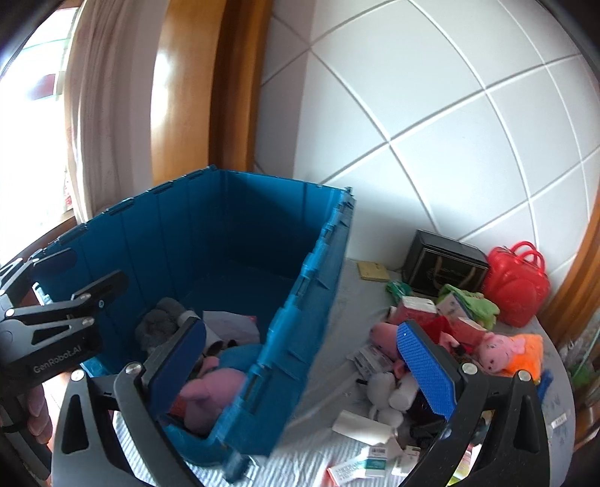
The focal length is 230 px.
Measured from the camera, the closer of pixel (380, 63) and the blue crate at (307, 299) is the blue crate at (307, 299).
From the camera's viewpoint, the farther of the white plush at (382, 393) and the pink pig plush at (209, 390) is the white plush.
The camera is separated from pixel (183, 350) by 83 millimeters.
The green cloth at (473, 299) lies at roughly 501 millimeters from the camera.
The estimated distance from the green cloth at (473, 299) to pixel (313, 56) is 884 millimeters.
